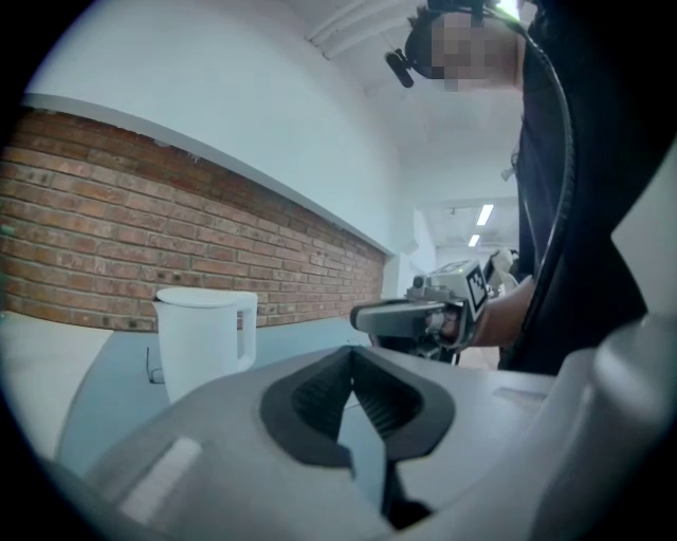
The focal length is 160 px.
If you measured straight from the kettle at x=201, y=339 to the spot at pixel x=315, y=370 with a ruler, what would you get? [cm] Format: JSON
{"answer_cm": 22.9}
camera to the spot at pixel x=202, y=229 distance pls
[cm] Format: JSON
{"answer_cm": 49.6}
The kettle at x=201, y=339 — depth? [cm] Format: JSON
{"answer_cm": 18.0}
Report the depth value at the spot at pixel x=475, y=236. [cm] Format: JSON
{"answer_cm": 374.2}
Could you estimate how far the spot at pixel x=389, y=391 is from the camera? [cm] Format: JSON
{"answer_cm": 6.8}
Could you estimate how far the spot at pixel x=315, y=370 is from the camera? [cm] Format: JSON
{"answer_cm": 7.6}
